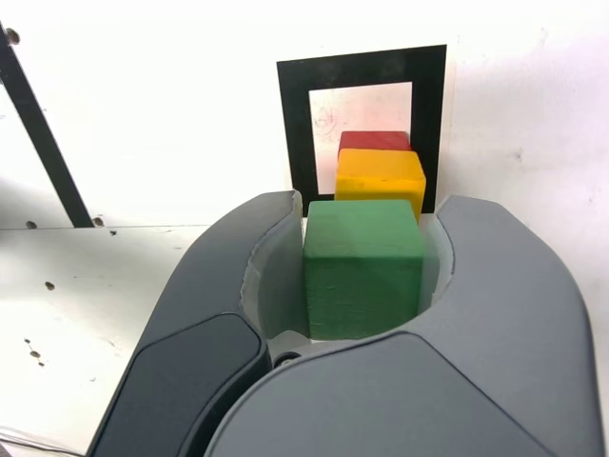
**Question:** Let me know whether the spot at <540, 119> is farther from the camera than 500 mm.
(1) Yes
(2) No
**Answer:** 2

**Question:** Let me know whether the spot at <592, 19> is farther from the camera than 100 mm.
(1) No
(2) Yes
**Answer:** 2

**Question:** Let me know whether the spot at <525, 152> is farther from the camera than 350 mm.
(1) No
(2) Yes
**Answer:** 1

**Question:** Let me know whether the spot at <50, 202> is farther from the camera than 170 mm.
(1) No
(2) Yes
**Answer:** 2

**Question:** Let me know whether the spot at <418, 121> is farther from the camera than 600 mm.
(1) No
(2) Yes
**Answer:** 1

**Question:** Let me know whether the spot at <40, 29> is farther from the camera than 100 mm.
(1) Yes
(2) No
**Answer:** 1

